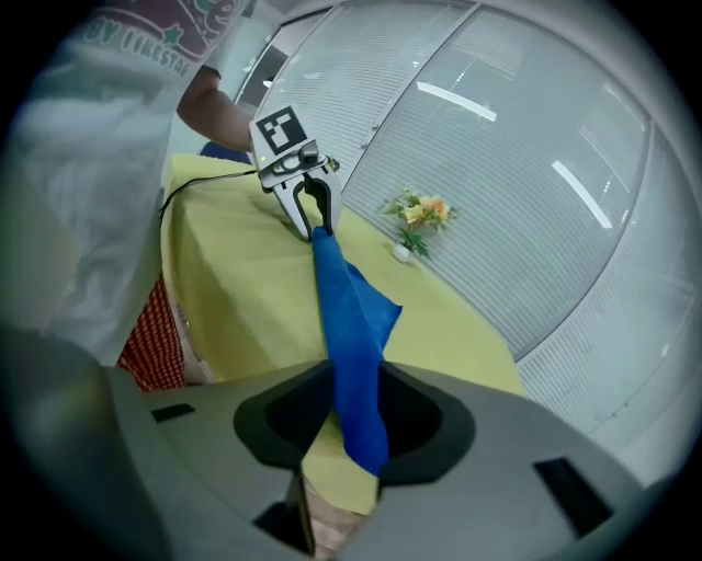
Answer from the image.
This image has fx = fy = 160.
Input: Report the depth value at pixel [248, 178].
Output: Approximately 372 millimetres
Input: Report the depth value at pixel [344, 195].
Output: Approximately 706 millimetres
Input: Report the depth value at pixel [366, 245].
Output: Approximately 411 millimetres
Input: Report the depth value at pixel [476, 327].
Output: Approximately 405 millimetres
Input: Report the depth value at pixel [301, 330].
Output: Approximately 138 millimetres
